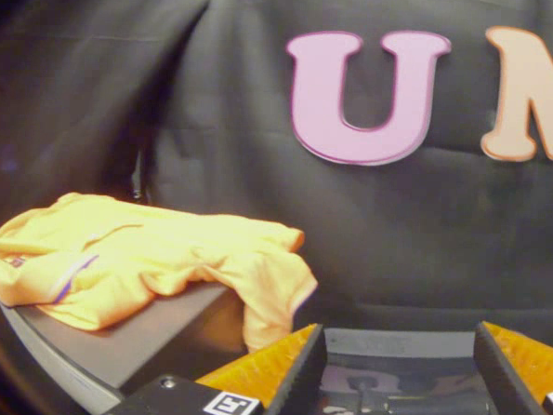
Query: How far apart are point x=453, y=220 and point x=404, y=125 in real space, point to point?
Result: 0.23m
Query: Is it more than 0.32m from the camera to point x=349, y=50?
Result: yes
Query: Measure how far point x=160, y=98 and point x=349, y=50 are from each other.
Result: 0.49m
